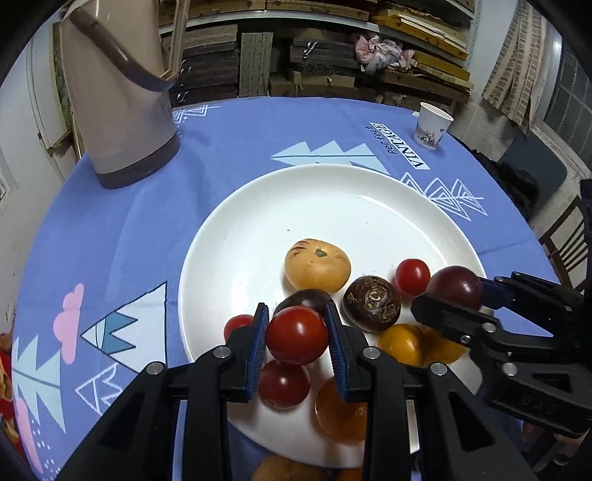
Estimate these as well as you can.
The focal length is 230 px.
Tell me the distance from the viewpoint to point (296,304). 12.7 centimetres.
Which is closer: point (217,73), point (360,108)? Point (360,108).
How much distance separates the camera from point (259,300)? 16.8 centimetres.
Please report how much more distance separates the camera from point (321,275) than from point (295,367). 3.1 centimetres.
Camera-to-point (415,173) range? 30.5 centimetres.
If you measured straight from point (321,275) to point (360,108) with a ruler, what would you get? 49.2 centimetres.
